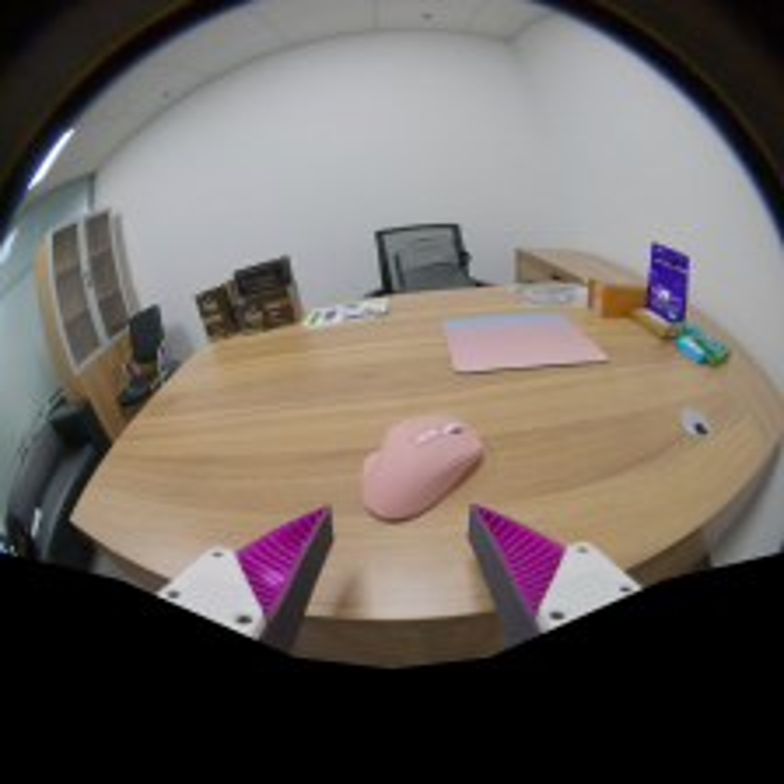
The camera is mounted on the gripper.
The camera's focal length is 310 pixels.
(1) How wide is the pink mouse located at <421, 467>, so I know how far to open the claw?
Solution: Approx. 7.6 centimetres.
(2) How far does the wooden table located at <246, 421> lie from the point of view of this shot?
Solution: Approx. 39.1 centimetres.
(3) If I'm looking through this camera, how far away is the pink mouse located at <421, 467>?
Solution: Approx. 24.4 centimetres.
